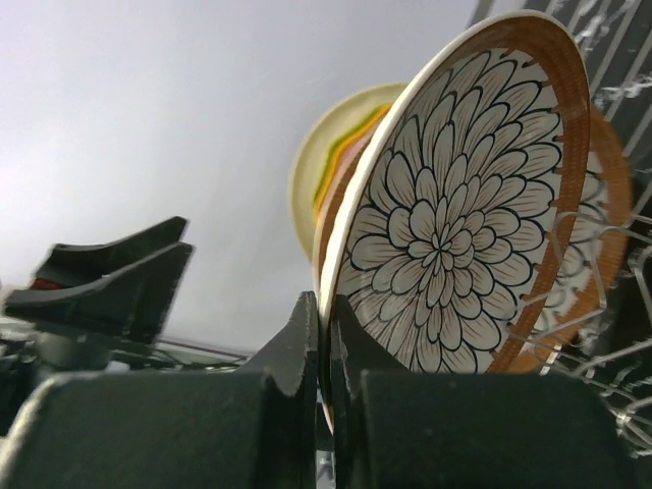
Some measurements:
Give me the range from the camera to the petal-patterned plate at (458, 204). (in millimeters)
192mm
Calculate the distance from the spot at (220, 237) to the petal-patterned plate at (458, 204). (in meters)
0.602m
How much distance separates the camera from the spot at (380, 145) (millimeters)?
114mm
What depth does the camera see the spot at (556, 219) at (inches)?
9.1in
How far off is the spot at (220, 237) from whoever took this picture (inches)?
28.9in
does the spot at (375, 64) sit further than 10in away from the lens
Yes
